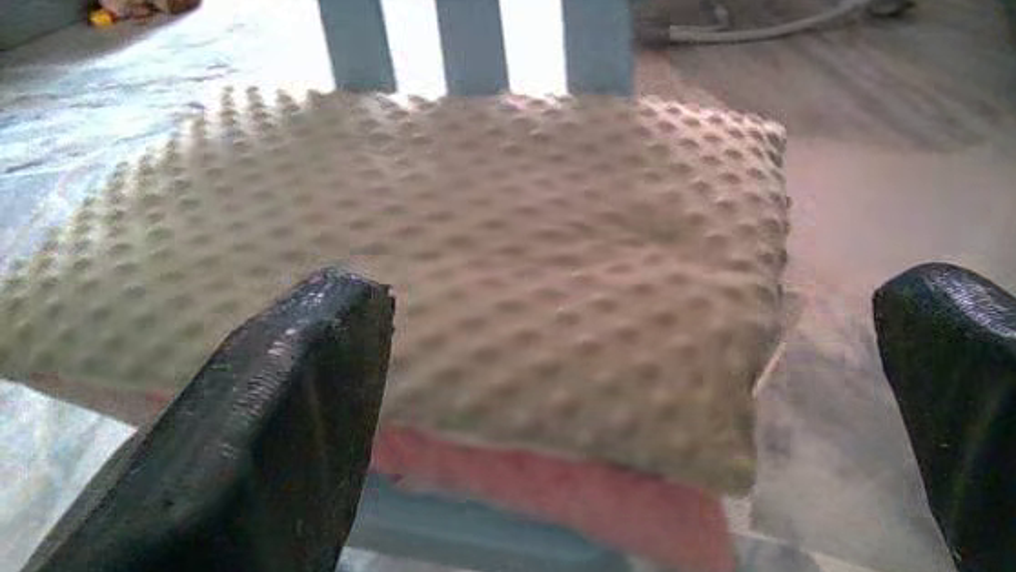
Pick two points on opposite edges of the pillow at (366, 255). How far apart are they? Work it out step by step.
Real size ≈ 38.9 cm
Opposite edges: (70, 220), (779, 306)
Apparent size = √((779 − 70)² + (306 − 220)²) = 714 px
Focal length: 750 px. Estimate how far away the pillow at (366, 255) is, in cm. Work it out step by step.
Depth = focal length × real size / apparent size = 750 × 38.9 / 714 = 40.9 cm
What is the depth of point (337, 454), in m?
0.083
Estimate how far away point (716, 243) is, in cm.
38.2
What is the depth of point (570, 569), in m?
0.401
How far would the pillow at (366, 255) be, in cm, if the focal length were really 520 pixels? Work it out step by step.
Depth = focal length × real size / apparent size = 520 × 38.9 / 714 = 28.3 cm
